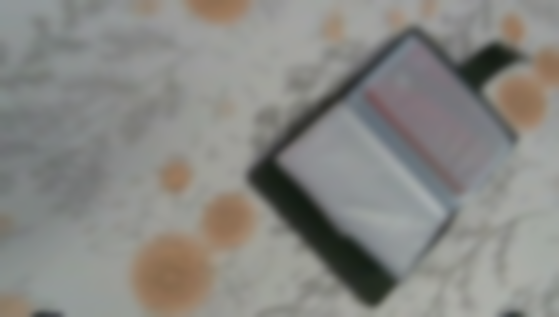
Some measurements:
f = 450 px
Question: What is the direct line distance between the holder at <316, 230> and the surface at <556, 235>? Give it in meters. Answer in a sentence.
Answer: It's about 0.168 m.

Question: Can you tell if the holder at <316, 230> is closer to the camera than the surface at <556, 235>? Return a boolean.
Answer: True

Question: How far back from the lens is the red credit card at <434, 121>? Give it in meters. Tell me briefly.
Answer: Roughly 0.275 m from the viewpoint.

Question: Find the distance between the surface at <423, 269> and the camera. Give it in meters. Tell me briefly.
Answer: Approximately 0.266 m.

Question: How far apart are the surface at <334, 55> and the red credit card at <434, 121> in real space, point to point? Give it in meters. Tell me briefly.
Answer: Estimated: 0.075 m.

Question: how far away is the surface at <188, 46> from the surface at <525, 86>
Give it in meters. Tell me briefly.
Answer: About 0.232 m, straight-line.

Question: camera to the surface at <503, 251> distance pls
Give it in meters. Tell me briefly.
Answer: Maybe 0.282 m.

